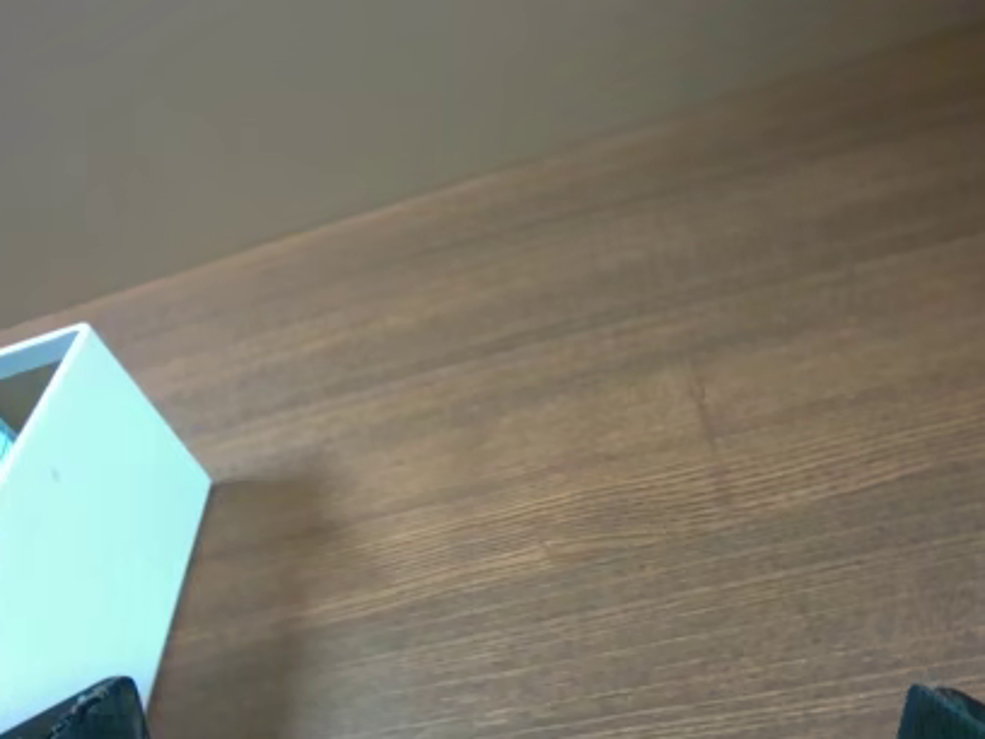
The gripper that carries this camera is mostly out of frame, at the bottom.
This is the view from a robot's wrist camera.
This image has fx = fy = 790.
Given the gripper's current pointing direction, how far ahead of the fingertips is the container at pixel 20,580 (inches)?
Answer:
about 5.6 inches
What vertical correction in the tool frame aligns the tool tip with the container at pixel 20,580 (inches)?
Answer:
down 3.2 inches
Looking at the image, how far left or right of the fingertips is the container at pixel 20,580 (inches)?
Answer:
left 6.9 inches
